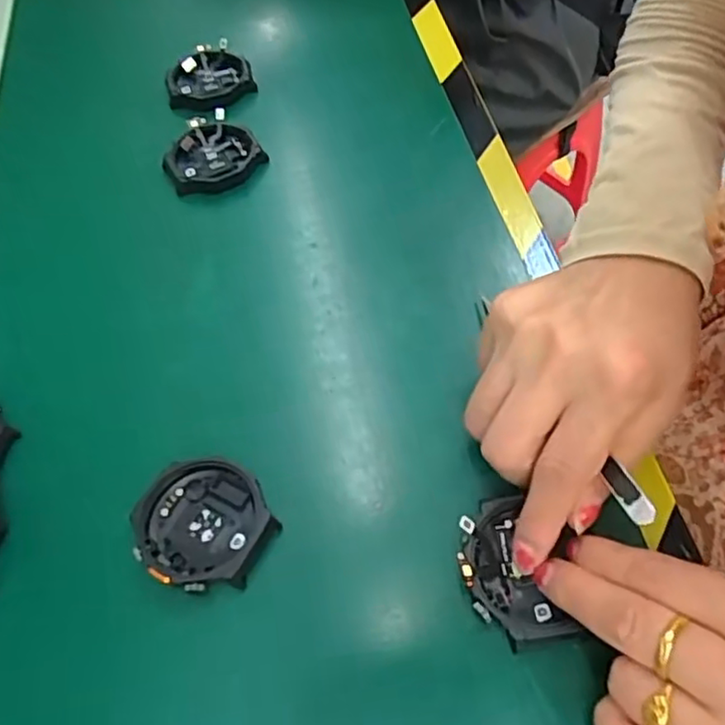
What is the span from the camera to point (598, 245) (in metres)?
0.259

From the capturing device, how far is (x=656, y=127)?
27.5 cm

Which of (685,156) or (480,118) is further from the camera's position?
(480,118)

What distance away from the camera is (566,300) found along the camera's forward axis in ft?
0.796

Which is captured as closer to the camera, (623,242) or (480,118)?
(623,242)

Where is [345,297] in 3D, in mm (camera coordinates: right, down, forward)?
(-8, -33, 317)

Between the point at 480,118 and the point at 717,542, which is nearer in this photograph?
the point at 717,542

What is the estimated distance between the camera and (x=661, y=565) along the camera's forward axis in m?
0.201

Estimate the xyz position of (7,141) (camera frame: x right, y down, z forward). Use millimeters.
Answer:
(-331, -208, 604)

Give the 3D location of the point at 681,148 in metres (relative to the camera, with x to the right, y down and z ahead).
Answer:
(0.139, -0.094, 0.268)

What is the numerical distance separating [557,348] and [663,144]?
11.7 cm

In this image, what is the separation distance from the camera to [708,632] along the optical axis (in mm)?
183

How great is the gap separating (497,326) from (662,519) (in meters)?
0.099

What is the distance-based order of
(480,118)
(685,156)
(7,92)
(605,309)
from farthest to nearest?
1. (7,92)
2. (480,118)
3. (685,156)
4. (605,309)

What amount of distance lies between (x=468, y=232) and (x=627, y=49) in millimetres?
119

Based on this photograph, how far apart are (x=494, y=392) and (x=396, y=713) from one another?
4.76 inches

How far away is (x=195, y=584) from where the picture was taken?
240 millimetres

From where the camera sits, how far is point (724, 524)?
1.056ft

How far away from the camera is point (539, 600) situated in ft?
0.765

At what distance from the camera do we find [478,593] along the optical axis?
0.757 ft

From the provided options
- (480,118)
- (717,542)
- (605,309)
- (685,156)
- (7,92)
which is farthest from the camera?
(7,92)

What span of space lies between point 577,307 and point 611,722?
0.138 m

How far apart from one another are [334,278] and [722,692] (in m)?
0.228
